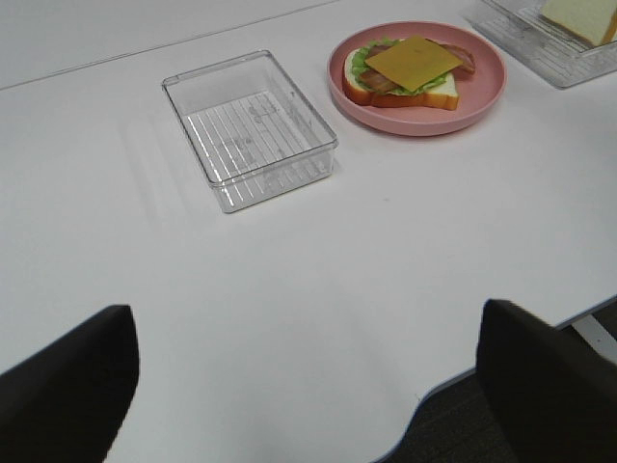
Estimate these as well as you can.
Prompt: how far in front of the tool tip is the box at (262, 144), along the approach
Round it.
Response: 43cm

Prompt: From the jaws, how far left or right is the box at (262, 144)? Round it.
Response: left 4cm

